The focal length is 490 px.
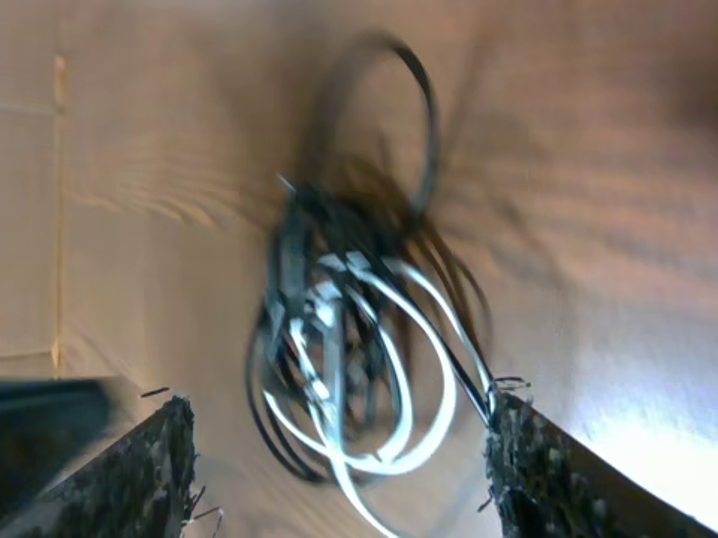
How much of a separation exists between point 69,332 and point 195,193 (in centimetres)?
46.9

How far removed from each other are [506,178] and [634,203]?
0.05 metres

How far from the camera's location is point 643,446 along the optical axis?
0.546ft

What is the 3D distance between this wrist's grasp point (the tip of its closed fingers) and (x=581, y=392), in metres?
0.12

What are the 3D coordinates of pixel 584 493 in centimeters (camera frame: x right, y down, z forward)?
(2.9, 2.9, 6.4)

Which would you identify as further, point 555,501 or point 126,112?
point 126,112

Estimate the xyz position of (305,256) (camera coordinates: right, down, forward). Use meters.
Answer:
(-0.030, -0.007, 0.266)

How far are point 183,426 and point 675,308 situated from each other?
151mm

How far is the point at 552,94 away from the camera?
0.18m

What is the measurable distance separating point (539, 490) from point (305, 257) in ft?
0.69

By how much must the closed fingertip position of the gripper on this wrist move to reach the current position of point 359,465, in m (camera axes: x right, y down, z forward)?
(0.006, 0.071, 0.165)

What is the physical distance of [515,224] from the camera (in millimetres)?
196

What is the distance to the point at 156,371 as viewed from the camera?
470 mm

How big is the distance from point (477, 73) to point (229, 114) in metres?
0.21

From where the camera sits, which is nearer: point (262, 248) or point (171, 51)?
point (262, 248)

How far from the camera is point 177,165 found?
0.42m

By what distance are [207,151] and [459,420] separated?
282mm

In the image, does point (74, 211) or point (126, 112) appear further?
point (74, 211)

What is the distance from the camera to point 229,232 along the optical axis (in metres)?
0.36

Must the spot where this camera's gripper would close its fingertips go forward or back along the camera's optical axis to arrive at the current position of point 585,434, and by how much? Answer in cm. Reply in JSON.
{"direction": "forward", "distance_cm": 8.5}

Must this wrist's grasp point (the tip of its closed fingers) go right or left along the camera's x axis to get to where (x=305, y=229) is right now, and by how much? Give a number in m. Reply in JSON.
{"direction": "left", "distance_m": 0.024}

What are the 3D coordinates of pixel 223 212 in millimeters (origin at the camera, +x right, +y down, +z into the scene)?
(-103, -43, 363)

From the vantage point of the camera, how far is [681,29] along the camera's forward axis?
154 millimetres

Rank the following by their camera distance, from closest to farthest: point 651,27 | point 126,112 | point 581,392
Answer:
1. point 651,27
2. point 581,392
3. point 126,112

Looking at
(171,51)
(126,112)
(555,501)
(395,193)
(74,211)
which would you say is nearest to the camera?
(555,501)

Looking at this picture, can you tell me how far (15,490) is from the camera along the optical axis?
169 millimetres

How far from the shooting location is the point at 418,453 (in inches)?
9.28
